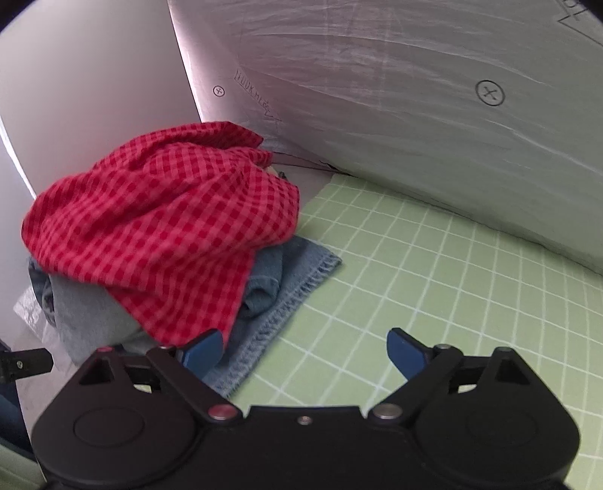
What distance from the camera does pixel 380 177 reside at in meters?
0.402

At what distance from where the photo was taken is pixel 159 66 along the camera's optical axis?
395 mm

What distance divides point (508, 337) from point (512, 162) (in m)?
0.186

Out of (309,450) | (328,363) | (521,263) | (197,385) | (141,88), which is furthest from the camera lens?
(141,88)

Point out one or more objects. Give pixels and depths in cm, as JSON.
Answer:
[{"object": "stitched blue hem", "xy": [286, 305], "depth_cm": 28.7}, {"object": "green grid mat", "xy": [433, 271], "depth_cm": 30.9}]

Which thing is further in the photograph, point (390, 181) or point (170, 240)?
point (390, 181)

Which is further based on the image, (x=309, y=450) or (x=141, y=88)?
(x=141, y=88)

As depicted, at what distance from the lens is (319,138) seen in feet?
1.345

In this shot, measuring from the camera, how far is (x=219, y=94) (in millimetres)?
500

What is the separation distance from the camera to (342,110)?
33.1cm

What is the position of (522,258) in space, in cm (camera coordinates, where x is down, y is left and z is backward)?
(-0.3, -28.8, -29.8)

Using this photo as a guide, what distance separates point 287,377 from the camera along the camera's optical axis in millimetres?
245

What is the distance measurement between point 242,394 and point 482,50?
38.9 centimetres

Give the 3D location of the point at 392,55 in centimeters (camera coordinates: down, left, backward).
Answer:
(-21.1, -8.5, -22.1)

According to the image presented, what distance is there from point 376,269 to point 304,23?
0.313m

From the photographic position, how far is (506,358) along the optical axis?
6.9 centimetres

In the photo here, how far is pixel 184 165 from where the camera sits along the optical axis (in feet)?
0.839

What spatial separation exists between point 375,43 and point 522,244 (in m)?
0.325
